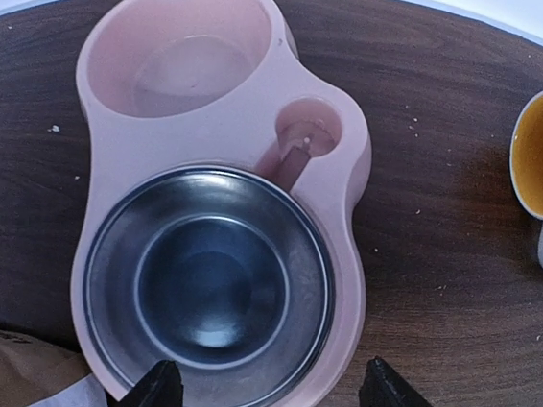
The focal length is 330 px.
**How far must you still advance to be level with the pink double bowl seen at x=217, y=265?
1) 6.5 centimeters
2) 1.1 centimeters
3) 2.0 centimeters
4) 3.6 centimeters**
1) 6.5 centimeters

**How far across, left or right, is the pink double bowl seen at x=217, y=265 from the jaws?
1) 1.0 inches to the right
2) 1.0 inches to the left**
2) 1.0 inches to the left

